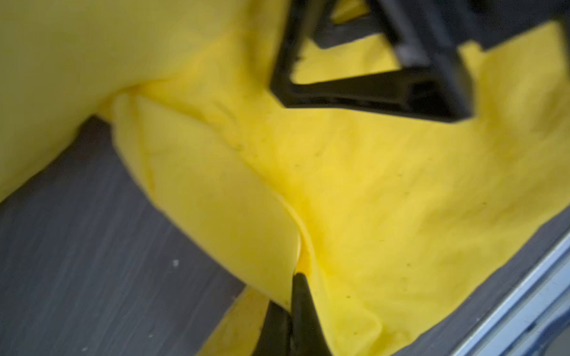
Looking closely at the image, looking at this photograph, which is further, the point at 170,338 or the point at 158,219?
the point at 170,338

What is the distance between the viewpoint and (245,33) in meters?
0.13

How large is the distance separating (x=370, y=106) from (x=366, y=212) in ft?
0.34

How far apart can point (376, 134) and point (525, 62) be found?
10.5 cm

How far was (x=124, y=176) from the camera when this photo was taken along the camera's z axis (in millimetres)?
156

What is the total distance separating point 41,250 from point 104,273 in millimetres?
46

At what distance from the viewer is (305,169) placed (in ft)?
0.51

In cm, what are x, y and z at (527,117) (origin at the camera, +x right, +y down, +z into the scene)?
(16.8, -3.9, 14.5)

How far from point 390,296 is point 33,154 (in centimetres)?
26.5

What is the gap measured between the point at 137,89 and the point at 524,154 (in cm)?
27.1

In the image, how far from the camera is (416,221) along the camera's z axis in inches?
6.49

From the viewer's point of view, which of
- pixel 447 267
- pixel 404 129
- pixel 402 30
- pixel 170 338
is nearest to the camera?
pixel 402 30

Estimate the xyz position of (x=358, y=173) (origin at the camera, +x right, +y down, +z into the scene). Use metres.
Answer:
(0.054, -0.004, 0.157)

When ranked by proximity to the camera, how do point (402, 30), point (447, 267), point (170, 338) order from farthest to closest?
point (170, 338) → point (447, 267) → point (402, 30)

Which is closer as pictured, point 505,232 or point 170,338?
point 505,232

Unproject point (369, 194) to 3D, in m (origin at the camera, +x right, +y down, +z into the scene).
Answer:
(0.063, 0.011, 0.161)

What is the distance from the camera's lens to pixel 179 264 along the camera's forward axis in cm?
17.6

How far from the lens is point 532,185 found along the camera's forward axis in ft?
0.52

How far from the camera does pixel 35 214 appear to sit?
0.529 feet

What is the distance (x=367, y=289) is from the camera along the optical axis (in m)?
0.17

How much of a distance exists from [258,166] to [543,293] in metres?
0.28

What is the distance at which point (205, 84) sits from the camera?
0.13 m
